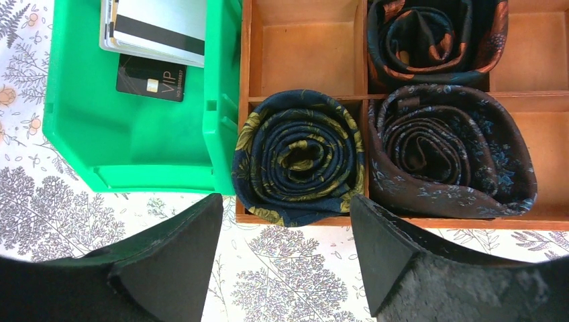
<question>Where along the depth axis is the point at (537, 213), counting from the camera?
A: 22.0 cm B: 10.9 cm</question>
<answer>A</answer>
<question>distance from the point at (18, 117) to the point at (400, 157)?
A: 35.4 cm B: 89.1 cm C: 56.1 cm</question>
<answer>A</answer>
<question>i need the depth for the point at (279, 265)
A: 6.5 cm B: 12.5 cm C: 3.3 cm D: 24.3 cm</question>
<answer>D</answer>
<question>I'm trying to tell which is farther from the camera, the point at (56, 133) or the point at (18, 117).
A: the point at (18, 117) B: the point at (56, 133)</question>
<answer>A</answer>
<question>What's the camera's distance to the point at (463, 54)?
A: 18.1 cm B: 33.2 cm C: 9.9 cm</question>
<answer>A</answer>
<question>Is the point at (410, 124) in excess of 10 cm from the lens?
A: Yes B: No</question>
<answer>A</answer>
